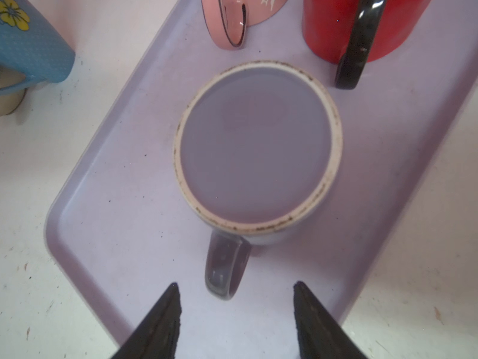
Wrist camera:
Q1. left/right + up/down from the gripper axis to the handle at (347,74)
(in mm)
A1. right by 78 mm and up by 86 mm

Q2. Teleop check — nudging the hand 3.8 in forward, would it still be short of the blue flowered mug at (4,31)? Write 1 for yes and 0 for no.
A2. 1

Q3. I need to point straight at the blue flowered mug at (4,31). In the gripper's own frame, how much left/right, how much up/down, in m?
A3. left by 0.227 m and up by 0.121 m

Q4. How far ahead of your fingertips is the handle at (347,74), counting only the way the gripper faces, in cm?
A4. 8.6 cm

